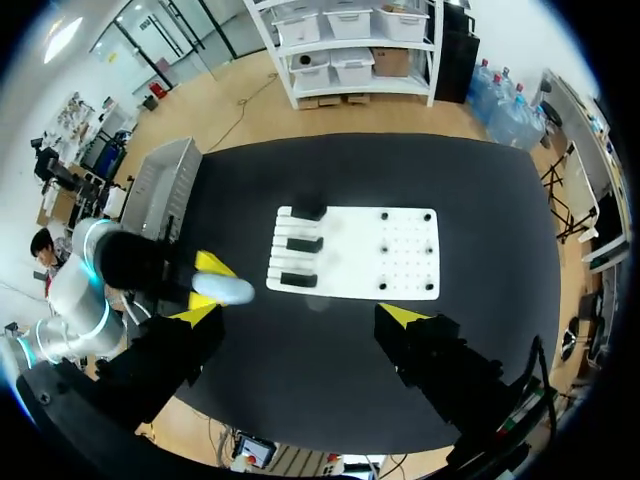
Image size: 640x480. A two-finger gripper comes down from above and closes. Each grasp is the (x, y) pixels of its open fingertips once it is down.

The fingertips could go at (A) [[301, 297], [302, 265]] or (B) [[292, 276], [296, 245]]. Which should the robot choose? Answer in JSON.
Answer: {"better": "A", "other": "finger_hits_object"}

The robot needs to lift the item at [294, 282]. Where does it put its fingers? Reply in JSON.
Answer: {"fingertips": [[301, 293], [304, 269]]}

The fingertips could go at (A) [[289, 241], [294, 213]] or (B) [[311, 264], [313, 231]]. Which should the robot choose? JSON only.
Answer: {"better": "B", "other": "finger_hits_object"}

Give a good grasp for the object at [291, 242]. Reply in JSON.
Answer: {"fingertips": [[306, 259], [308, 235]]}

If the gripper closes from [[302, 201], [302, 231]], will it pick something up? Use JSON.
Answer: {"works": true}

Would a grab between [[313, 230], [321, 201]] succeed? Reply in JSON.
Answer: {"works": true}

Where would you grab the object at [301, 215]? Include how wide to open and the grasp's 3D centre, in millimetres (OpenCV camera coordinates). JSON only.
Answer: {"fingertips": [[309, 227], [312, 204]], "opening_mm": 44, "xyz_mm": [6, -31, 374]}

